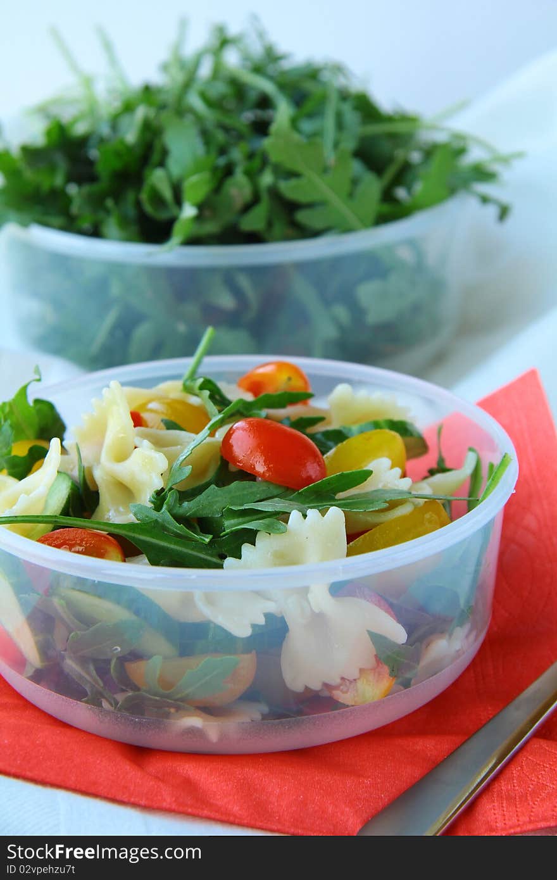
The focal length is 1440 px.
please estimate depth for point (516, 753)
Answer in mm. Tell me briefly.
367 mm, roughly.

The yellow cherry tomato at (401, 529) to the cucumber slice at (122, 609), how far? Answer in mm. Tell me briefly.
~77 mm

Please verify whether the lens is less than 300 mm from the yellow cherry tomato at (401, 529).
No

